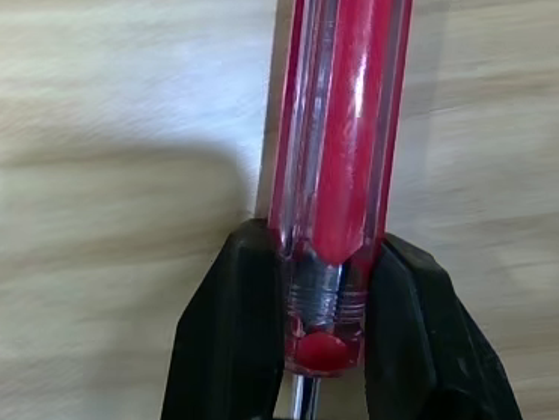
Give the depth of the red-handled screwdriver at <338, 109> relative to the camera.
Looking through the camera, the red-handled screwdriver at <338, 109> is about 10.1 centimetres away.

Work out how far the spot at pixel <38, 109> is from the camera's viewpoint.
Measured from the camera, the spot at pixel <38, 109> is 11.4 centimetres away.

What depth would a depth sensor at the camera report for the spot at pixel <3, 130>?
From the viewpoint of this photo, the spot at pixel <3, 130> is 11.4 centimetres away.

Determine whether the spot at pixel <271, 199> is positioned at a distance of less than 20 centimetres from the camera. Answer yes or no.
yes

